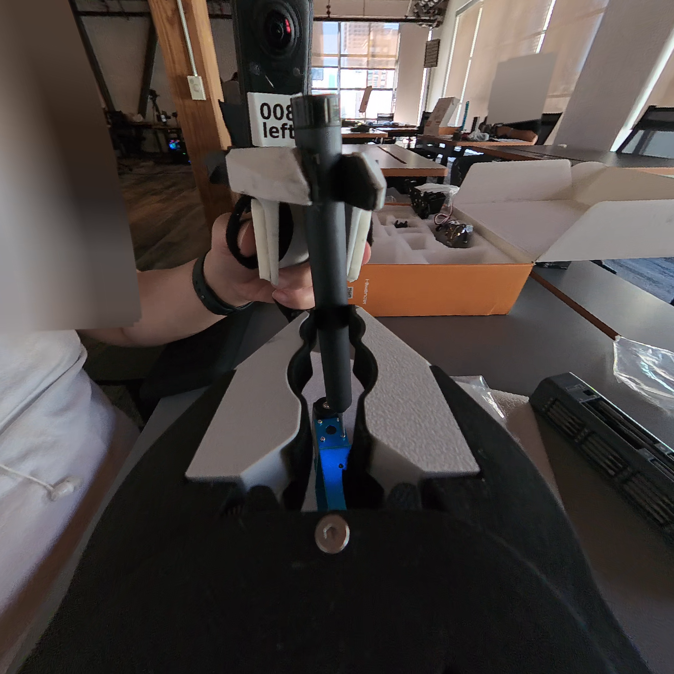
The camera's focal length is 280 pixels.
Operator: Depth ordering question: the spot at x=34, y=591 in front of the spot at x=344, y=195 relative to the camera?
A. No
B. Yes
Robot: A. No
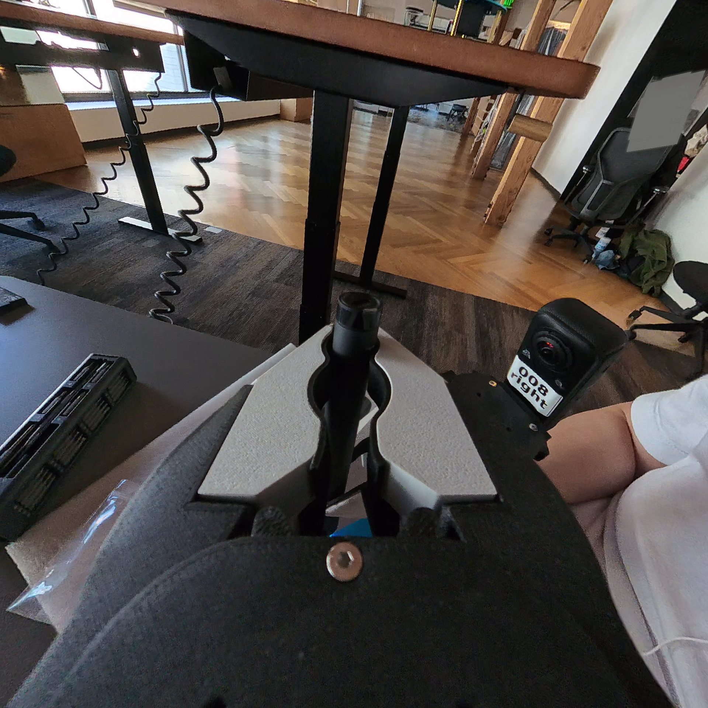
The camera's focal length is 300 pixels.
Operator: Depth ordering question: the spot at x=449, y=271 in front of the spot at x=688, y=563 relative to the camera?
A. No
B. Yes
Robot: A. No
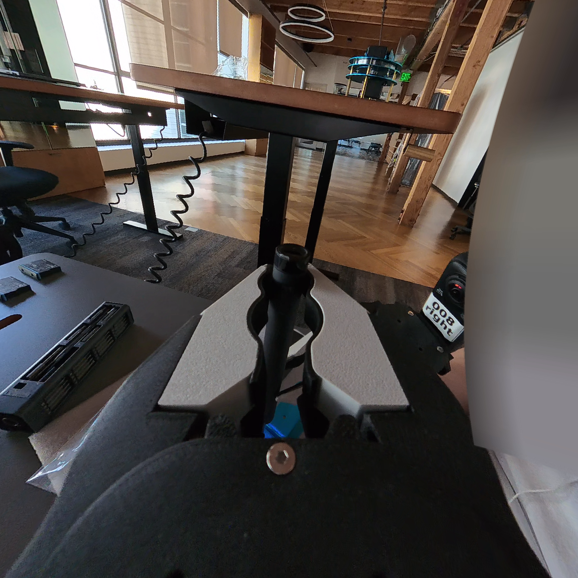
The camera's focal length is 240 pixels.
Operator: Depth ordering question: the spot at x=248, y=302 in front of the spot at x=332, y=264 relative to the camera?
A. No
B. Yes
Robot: B. Yes
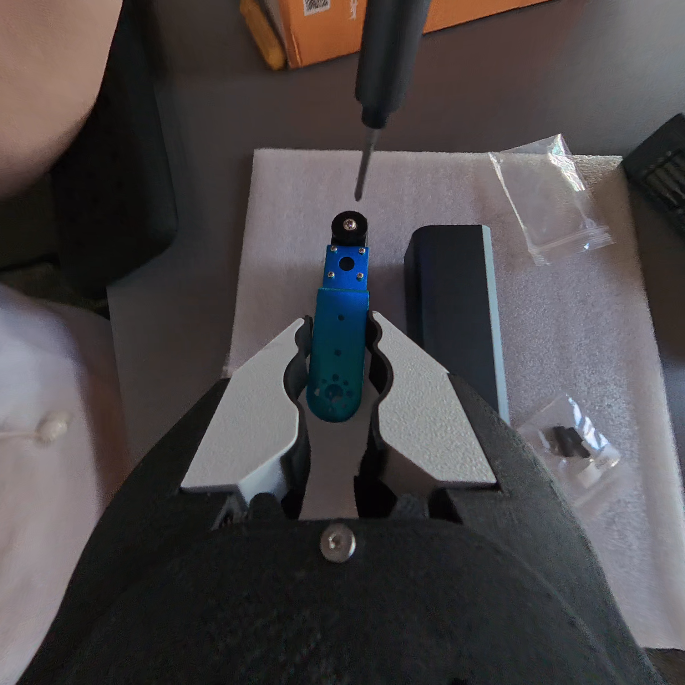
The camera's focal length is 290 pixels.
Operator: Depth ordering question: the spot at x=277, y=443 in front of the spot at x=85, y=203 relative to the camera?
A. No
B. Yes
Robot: B. Yes
